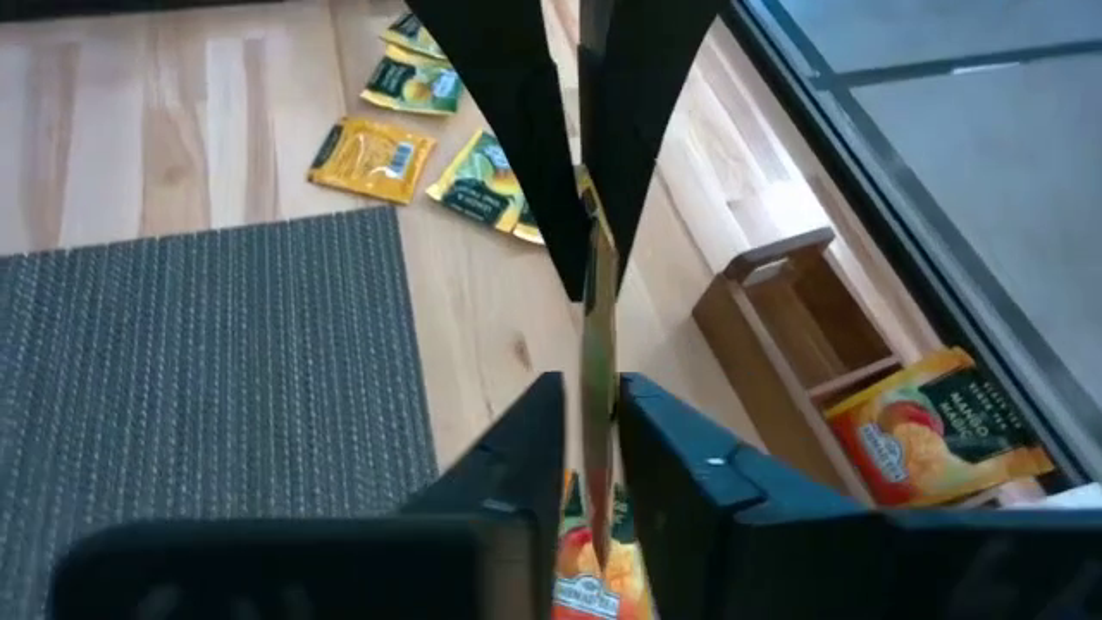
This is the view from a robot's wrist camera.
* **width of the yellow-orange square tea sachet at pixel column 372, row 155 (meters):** 0.074
